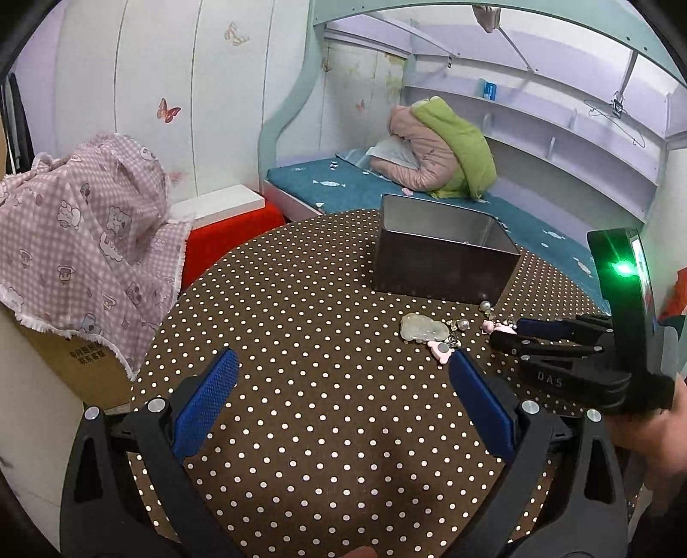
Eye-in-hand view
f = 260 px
> Can you tell how far the surface at (135, 296) is from the camera?
(A) 22 in
(B) 34 in
A
> What's the z-distance of the surface at (366, 500) from the camera?
(A) 4 in
(B) 2 in
(C) 1 in
A
> What's the distance from my viewpoint to the surface at (278, 316)?
(A) 16 in
(B) 30 in
(C) 9 in
(D) 5 in
C
> In terms of depth, which comes first from the camera: the surface at (461, 486) or the surface at (418, 189)?
(A) the surface at (418, 189)
(B) the surface at (461, 486)
B
